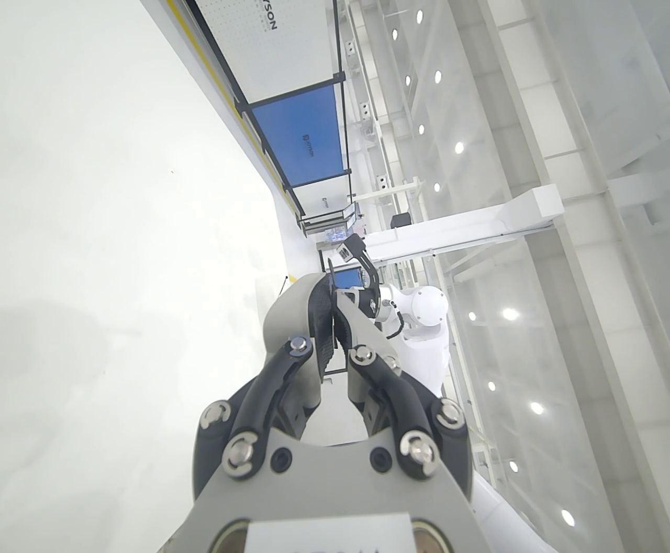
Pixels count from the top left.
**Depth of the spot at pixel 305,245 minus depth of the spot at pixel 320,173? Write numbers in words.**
ninety-seven centimetres

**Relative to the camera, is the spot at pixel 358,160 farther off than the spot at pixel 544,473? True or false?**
true

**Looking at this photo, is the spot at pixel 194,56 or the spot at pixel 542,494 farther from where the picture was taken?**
the spot at pixel 542,494

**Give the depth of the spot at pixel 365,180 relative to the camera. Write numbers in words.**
four hundred sixty-seven centimetres

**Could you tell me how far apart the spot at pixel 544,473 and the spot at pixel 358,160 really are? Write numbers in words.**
five hundred eighty-six centimetres

